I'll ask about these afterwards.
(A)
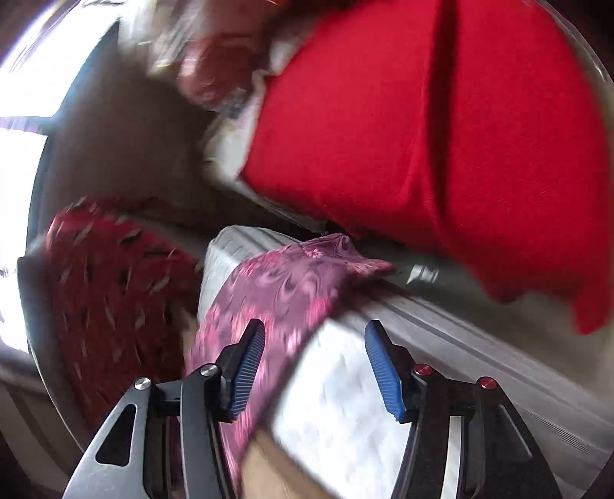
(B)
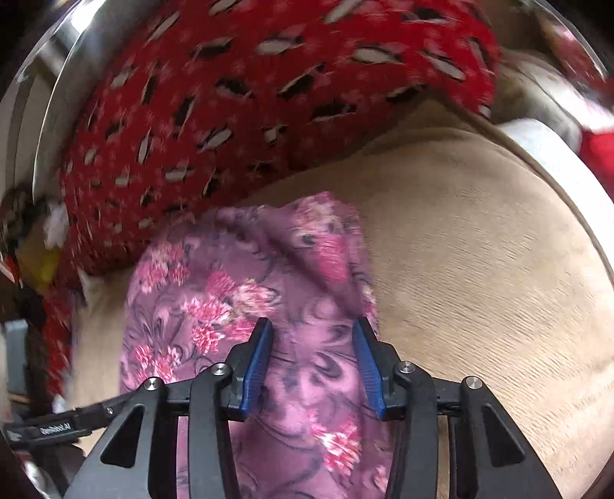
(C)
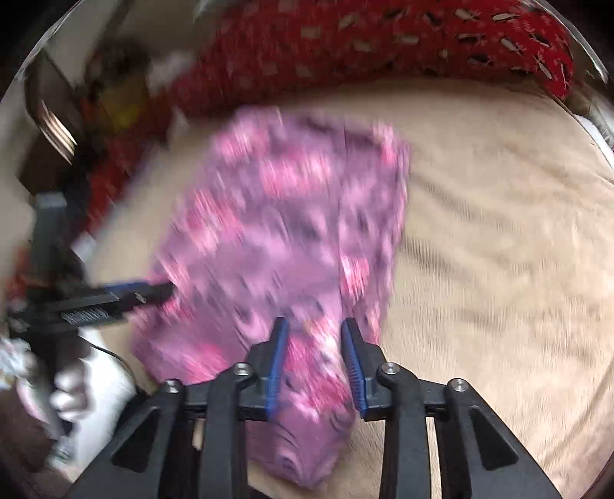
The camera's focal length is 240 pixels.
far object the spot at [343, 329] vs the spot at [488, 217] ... The spot at [488, 217].
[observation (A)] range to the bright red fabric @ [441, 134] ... 0.090 metres.
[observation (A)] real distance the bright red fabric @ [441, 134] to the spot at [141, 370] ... 0.520 metres.
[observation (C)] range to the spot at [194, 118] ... 0.552 metres.
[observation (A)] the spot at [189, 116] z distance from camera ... 0.417 metres.
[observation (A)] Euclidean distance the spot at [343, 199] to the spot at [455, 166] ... 0.083 metres.
